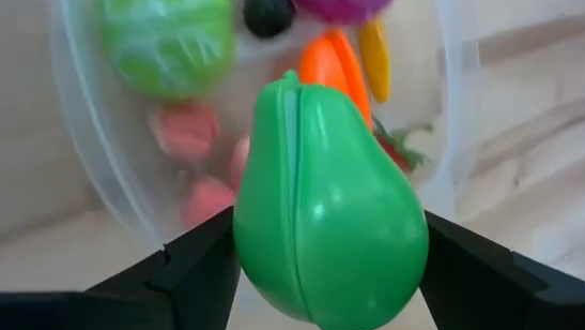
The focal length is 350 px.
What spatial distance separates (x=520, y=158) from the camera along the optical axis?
0.290m

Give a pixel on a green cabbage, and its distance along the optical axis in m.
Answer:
[168, 29], 0.113 m

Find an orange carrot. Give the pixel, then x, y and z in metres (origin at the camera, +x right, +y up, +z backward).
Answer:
(335, 66), at (0.020, 0.046, -0.161)

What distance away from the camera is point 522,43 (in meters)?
0.270

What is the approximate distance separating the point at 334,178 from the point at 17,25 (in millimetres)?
139

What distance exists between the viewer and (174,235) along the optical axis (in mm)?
172

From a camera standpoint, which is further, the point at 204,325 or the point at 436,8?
the point at 436,8

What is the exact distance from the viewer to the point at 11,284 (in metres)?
0.144

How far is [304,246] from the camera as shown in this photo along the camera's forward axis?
2.97 inches

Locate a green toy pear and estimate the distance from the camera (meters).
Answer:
(322, 216), 0.075 meters

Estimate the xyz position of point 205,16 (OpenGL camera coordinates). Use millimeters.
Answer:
(-30, 51, -118)

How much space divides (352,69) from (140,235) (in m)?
0.128

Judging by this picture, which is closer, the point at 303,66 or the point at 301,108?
the point at 301,108

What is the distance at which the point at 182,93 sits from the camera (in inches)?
4.95

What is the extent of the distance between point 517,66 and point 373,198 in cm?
26.6

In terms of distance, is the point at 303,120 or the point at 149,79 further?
the point at 149,79

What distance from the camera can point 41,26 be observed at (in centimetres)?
13.4

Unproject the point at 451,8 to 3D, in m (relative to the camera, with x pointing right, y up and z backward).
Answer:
(0.108, 0.106, -0.231)

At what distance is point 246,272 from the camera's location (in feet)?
0.282
